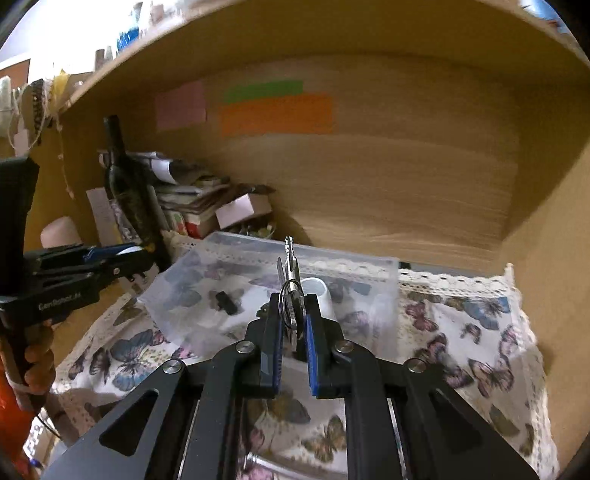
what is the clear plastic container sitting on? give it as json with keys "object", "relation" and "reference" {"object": "clear plastic container", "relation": "on", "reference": "patterned cloth with lace trim"}
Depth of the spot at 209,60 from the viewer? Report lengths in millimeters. 247 mm
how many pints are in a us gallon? there are 8 us pints in a us gallon.
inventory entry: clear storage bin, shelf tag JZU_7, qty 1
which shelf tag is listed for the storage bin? JZU_7
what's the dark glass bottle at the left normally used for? a bottle like that is normally used for holding a drink such as wine.
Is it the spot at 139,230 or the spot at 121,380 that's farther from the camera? the spot at 139,230
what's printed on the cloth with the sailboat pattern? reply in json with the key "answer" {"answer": "the cloth has butterflies on it, not sailboats"}
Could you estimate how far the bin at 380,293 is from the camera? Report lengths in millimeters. 307 mm
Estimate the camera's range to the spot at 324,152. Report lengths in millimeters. 349 mm
